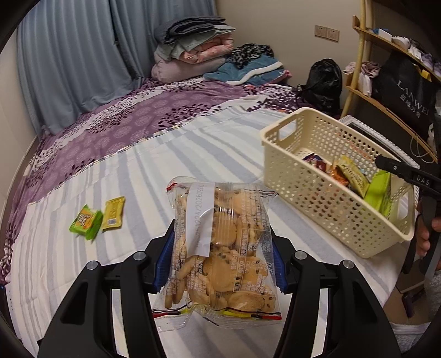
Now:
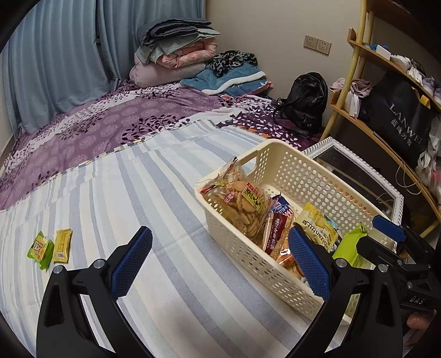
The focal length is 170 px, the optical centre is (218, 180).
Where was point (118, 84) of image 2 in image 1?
[142, 82]
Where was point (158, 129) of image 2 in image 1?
[193, 115]
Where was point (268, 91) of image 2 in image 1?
[287, 80]
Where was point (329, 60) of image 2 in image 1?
[339, 47]
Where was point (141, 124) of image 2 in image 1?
[175, 113]
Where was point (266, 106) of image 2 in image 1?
[288, 93]
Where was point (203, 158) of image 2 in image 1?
[245, 131]
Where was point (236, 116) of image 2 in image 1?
[262, 102]
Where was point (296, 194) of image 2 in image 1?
[328, 152]
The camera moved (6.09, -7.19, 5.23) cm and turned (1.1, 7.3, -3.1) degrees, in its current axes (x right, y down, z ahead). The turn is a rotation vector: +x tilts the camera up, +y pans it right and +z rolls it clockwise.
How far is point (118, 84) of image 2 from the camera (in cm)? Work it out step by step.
Match in image 1: (142, 82)
Lens distortion: too large to triangulate
Depth ≈ 103.3 cm
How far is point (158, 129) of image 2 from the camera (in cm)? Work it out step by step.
Match in image 1: (193, 115)
Lens distortion: too large to triangulate
Depth ≈ 66.3 cm
